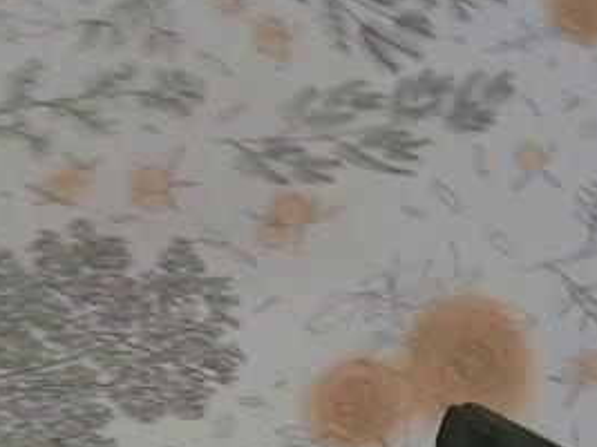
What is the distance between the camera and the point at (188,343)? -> About 11.0 in
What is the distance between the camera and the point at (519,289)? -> About 12.4 in
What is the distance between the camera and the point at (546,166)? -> About 13.0 in
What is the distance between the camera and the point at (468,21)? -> About 13.2 in
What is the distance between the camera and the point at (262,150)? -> About 11.9 in
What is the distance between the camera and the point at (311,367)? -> About 11.3 in
